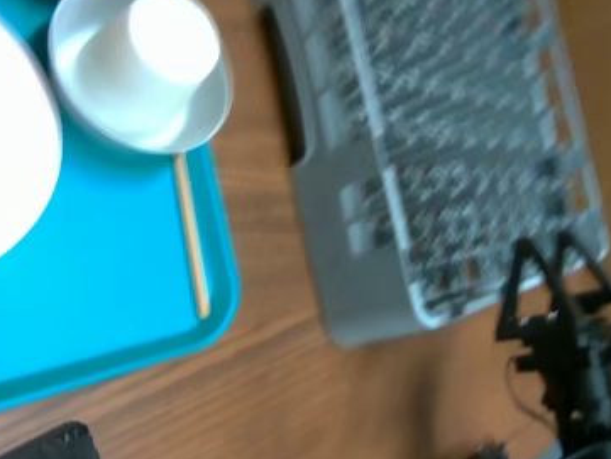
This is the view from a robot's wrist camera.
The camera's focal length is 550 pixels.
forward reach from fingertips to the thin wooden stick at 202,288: 284 mm
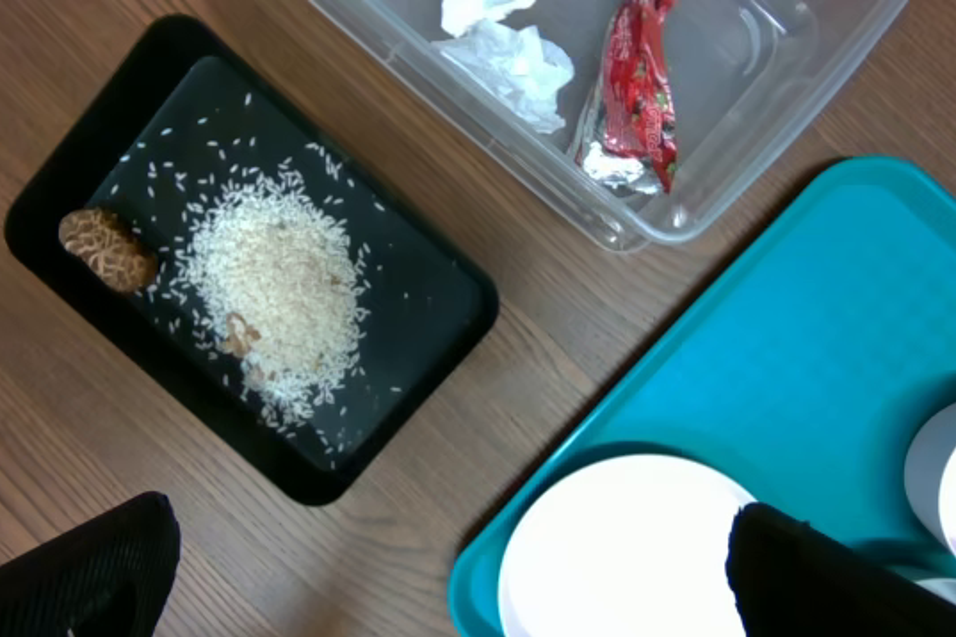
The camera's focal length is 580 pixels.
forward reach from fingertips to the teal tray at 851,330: 259 mm
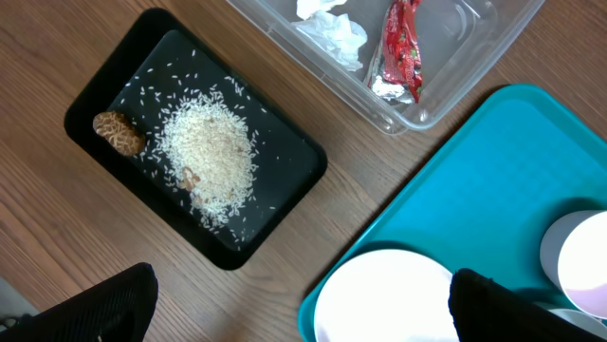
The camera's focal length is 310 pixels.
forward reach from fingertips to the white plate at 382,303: 206 mm
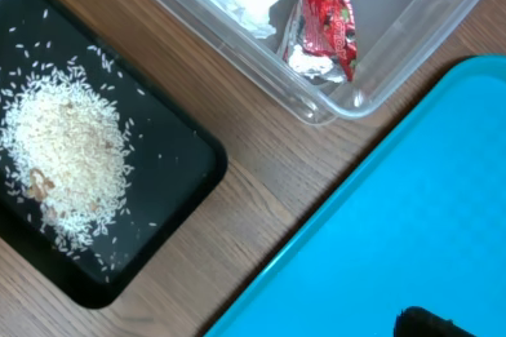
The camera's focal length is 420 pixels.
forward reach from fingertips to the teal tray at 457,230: 246 mm
